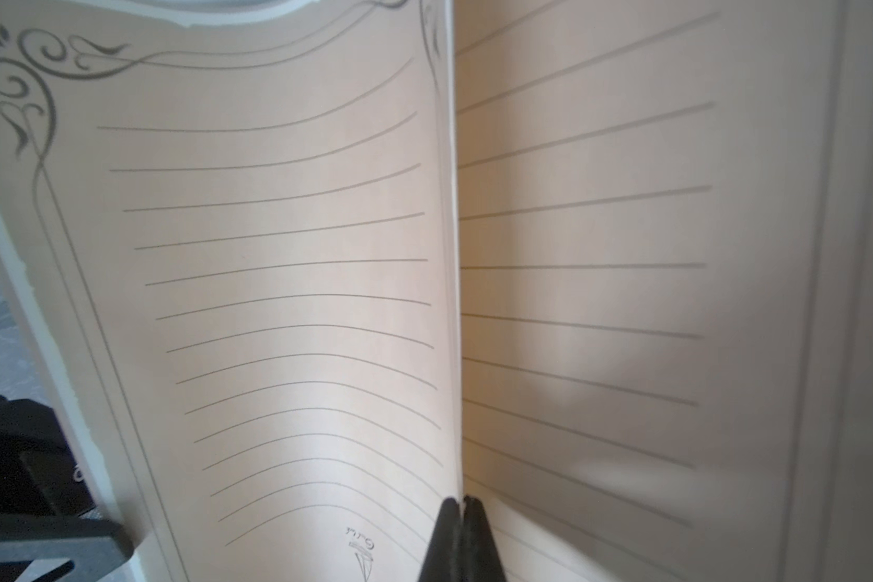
Q1. Robot, how far up or down in your own frame do you need to shift to line up with the top sheet near [293, 295]? Use centimetres. Answer in JSON. Count down as positive.
A1. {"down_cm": -3.1}

Q2. Lateral offset, tool tip to the top sheet near [293, 295]? Use centimetres. Answer in JSON. Count right as positive.
A2. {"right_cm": -6.7}

Q3. Report the distance the top sheet near [293, 295] lies ahead of the fingertips along the gripper's heading. Use centimetres. Answer in JSON.
A3. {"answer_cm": 6.4}

